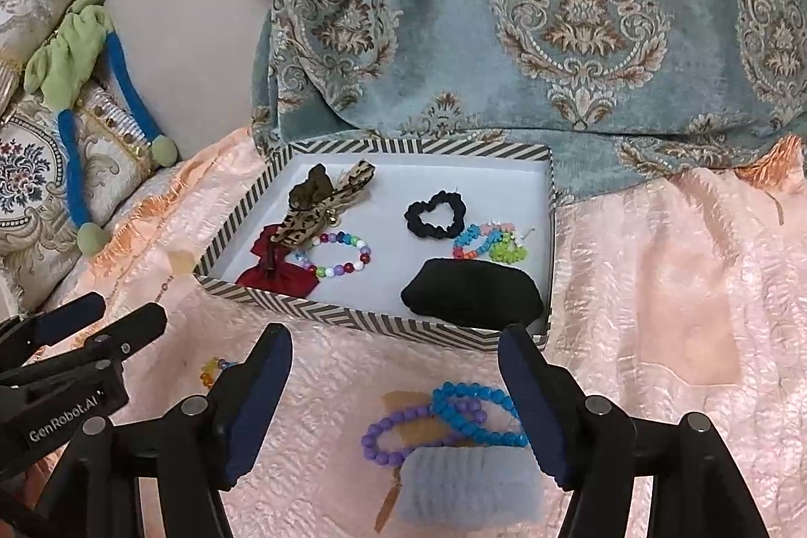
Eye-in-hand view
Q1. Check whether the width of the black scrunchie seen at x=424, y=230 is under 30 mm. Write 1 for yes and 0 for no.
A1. 0

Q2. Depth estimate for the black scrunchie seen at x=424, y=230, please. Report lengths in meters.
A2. 0.354 m

